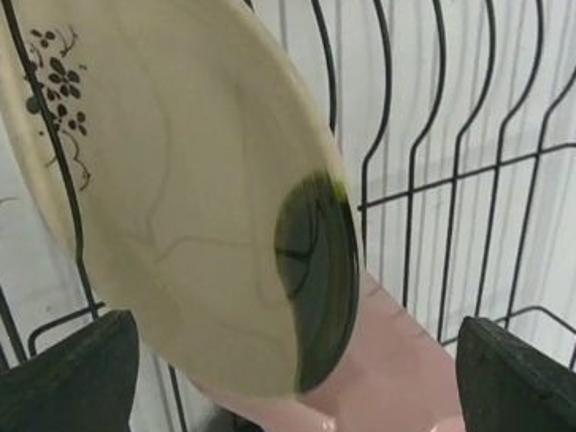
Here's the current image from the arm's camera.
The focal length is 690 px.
(1) How much depth separates the pink cup at 387,423 from pixel 53,246?
Solution: 4.1 cm
(2) How far does pixel 65,138 lie from the point of view of this shot?
Solution: 24.4 cm
(3) the depth at pixel 202,273?
Solution: 22.5 cm
(4) Is pixel 16,162 less than 13 cm from the camera? True or false?
Solution: false
(5) Please report the distance between the lens and pixel 546,40.
Solution: 34.1 cm
